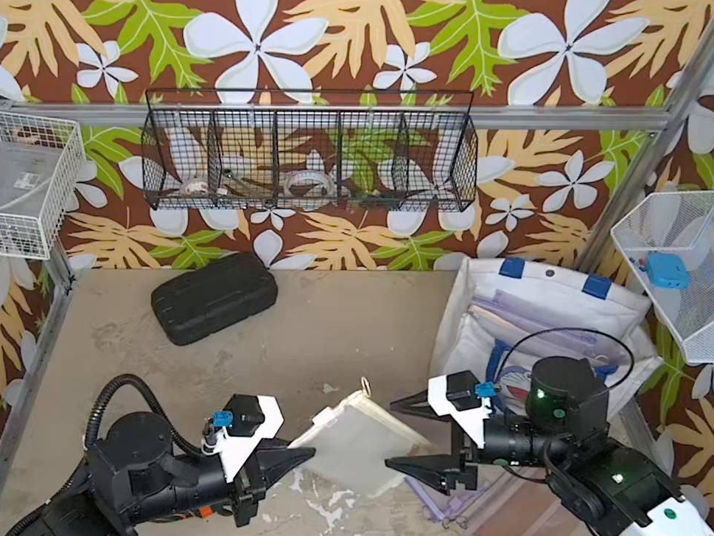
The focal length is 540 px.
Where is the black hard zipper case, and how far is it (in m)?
(242, 284), 1.143 m
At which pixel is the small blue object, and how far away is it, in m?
(665, 270), 0.873 m
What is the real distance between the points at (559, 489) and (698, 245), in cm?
63.5
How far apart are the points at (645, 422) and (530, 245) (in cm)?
42.8
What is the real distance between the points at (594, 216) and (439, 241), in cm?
32.1
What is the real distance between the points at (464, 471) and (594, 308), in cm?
51.9
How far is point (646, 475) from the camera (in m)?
0.51
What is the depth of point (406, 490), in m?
0.92
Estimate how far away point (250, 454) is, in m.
0.52
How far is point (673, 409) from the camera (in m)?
0.98
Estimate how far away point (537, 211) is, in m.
1.15
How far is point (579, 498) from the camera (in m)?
0.52
